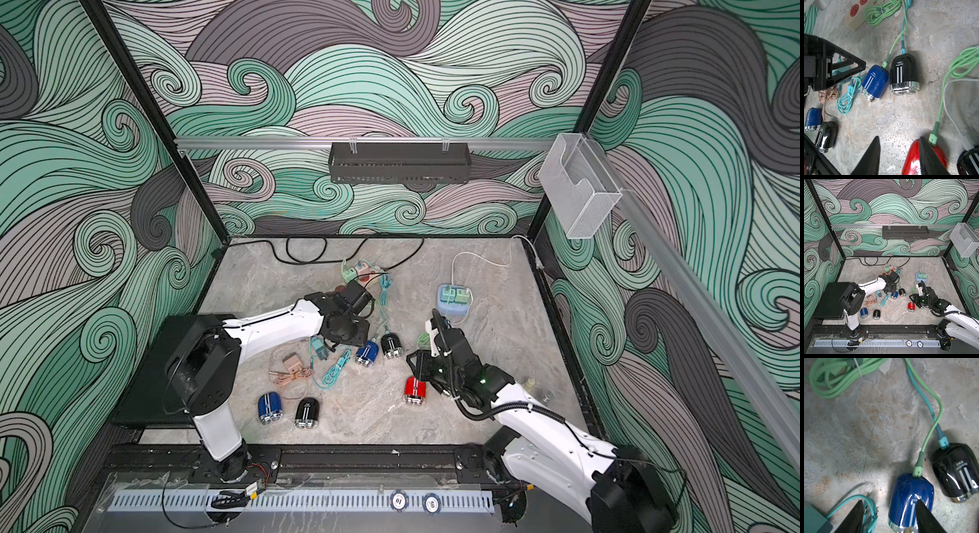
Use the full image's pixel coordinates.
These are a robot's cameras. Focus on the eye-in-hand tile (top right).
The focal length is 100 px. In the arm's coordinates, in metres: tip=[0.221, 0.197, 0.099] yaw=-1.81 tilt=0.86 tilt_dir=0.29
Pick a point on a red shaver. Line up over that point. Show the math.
Red shaver: pixel (912, 156)
Spot straight below the gripper: (927, 128)
Gap right in the picture: about -0.018 m
Gap up in the picture: about -0.034 m
Picture right, in the arm's axes = (cos(yaw), sin(yaw)) = (cos(-1.81), sin(-1.81)) = (-0.237, -0.972)
Picture up, in the arm's axes = (-sin(yaw), cos(yaw)) = (0.972, -0.237)
Move = gap right * picture right + gap up * picture up = -0.018 * (-0.237, -0.972) + (-0.034) * (0.972, -0.237) = (-0.029, 0.026) m
Goal = tip + move = (0.221, 0.197) + (-0.029, 0.026) = (0.192, 0.223) m
Length of the move = sqrt((-0.029)^2 + 0.026^2) = 0.039 m
Lined up already (within 0.02 m)? 0.039 >= 0.02, so no
